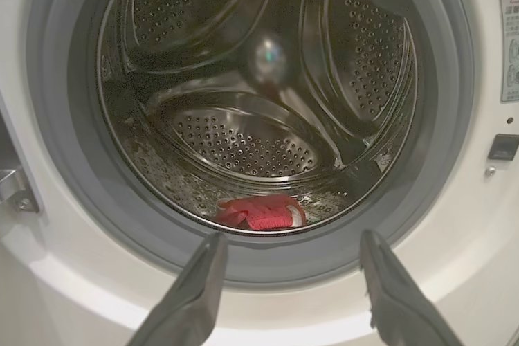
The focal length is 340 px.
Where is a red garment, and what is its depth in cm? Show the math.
Pixel: (268, 212)
Endpoints: (216, 216), (302, 210)
Size in the image = √((302 - 216)² + (216 - 210)²) = 86 px
Real size ≈ 11.3 cm
Depth = focal length × real size / size in the image = 340 × 11.3 / 86 = 44.7 cm
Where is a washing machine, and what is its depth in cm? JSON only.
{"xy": [425, 97], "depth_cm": 26.8}
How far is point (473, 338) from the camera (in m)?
0.390
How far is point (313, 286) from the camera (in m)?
0.364
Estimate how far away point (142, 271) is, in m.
0.338
